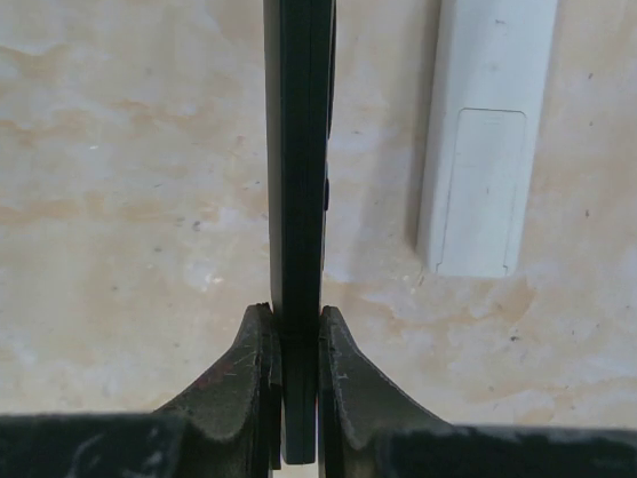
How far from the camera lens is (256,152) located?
198 millimetres

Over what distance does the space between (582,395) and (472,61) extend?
6.27 inches

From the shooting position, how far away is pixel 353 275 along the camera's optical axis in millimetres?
210

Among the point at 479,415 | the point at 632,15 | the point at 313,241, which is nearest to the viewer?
the point at 313,241

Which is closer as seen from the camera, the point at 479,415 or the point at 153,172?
the point at 153,172

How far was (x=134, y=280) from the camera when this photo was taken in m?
0.209

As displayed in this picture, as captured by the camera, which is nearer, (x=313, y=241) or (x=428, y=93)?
(x=313, y=241)

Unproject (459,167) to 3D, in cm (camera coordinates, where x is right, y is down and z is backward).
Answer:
(5.1, -2.6, -17.9)

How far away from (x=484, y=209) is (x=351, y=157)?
0.055 meters

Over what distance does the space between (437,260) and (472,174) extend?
3.4 centimetres

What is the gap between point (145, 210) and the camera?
202 mm

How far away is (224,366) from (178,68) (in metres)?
0.135

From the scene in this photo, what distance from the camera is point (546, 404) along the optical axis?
226 mm

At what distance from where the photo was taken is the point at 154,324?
214 mm

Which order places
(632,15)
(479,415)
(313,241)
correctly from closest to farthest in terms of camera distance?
(313,241), (632,15), (479,415)

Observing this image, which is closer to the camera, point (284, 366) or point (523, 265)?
point (284, 366)

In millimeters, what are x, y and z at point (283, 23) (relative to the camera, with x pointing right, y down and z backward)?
(-6, -37, -86)

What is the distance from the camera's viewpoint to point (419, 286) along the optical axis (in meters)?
0.212

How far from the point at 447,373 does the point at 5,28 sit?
228 millimetres

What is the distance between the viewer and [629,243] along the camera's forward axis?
8.22 inches

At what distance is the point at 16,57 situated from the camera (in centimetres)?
18.8

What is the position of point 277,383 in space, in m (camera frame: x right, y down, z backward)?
(-0.007, 0.025, -0.087)

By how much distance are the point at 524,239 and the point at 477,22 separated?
9.0 centimetres
